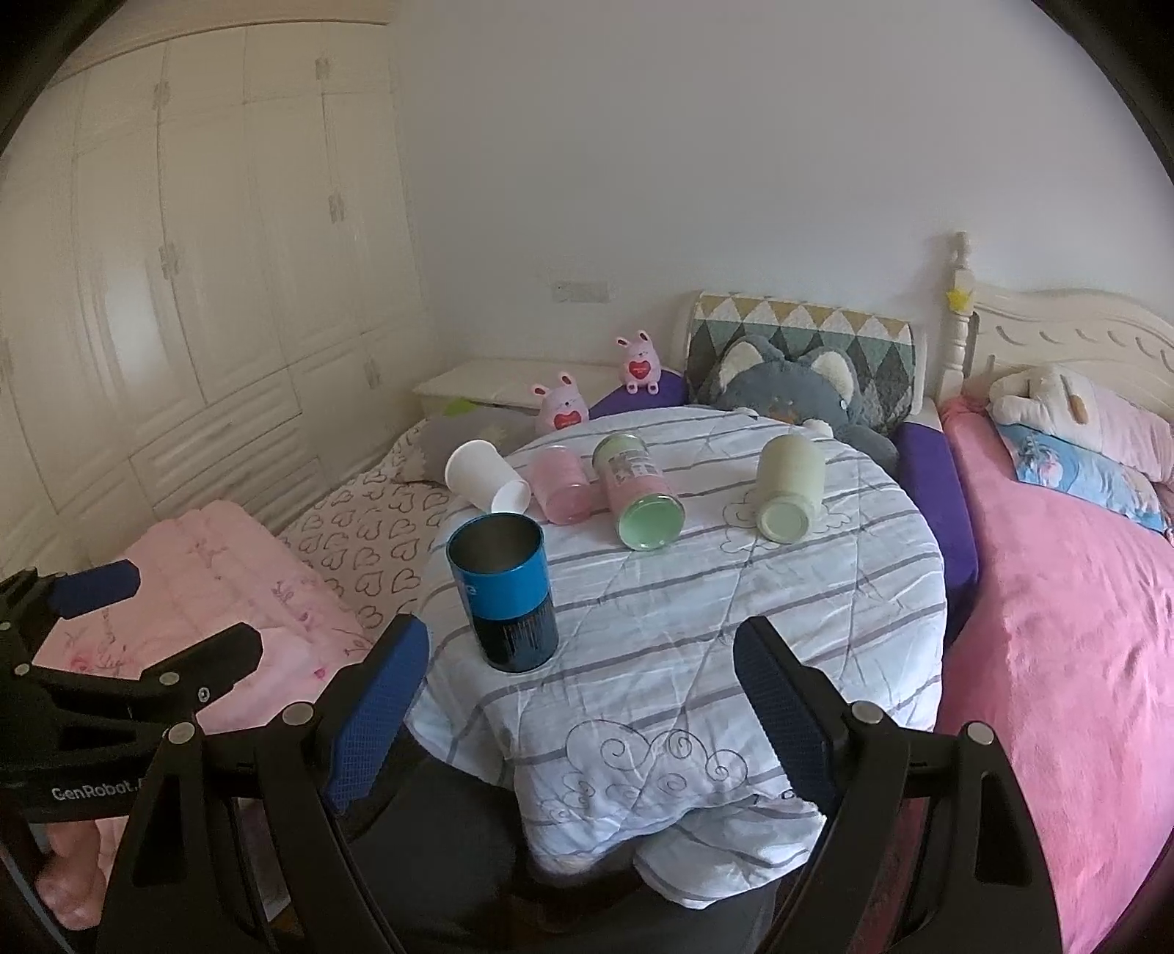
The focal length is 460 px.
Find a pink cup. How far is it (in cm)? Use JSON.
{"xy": [560, 485], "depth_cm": 46.2}
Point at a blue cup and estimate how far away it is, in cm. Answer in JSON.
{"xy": [495, 555], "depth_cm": 31.8}
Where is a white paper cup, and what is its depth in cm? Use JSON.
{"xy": [478, 475], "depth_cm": 48.6}
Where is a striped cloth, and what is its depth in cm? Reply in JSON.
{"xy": [633, 740], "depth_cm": 27.8}
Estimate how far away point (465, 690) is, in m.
0.36
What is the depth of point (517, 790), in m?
0.34
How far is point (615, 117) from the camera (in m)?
1.11
